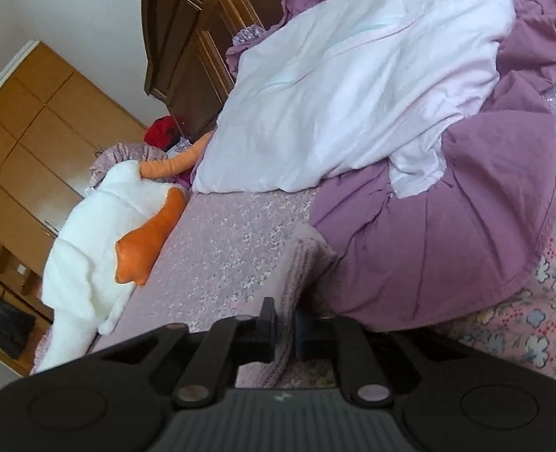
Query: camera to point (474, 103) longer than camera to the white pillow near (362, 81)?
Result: no
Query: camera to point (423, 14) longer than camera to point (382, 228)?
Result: yes
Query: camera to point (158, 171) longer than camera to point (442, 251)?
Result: yes
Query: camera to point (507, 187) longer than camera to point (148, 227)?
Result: no
